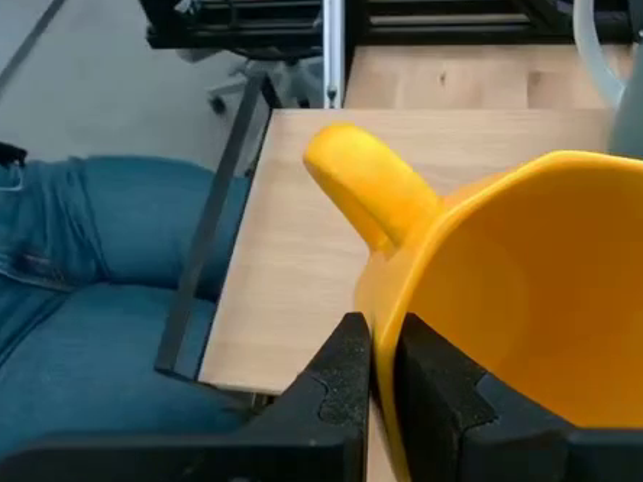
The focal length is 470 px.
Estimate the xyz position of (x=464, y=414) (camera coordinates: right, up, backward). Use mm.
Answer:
(19, -23, -61)

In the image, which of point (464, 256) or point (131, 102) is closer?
point (464, 256)

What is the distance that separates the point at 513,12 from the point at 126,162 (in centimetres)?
51.9

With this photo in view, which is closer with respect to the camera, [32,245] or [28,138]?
[32,245]

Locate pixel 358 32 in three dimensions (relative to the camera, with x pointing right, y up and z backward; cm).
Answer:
(4.3, 24.3, -54.7)

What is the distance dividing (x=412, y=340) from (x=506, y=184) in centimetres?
3.6

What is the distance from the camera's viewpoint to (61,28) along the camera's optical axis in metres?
2.07

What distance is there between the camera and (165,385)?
0.53 metres

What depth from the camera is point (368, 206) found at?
105 mm

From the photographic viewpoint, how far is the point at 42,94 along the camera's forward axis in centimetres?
185.7

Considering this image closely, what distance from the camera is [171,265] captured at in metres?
0.60

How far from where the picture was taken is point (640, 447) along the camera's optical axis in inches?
1.30

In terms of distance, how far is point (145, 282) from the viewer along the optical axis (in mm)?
616

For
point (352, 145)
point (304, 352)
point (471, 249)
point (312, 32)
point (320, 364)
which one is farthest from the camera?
point (312, 32)

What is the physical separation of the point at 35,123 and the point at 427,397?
6.784 ft

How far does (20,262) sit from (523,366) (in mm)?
561

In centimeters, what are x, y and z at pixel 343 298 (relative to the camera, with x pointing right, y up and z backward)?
(1.3, -3.3, -27.0)

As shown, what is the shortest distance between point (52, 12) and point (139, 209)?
6.789ft

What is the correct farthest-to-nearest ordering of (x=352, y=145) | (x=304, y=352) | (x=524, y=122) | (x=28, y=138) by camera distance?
(x=28, y=138) > (x=524, y=122) > (x=304, y=352) > (x=352, y=145)

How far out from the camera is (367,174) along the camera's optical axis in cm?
10.4

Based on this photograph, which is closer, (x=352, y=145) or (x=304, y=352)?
(x=352, y=145)

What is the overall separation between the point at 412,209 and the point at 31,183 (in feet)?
2.02

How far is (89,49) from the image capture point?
6.414 ft
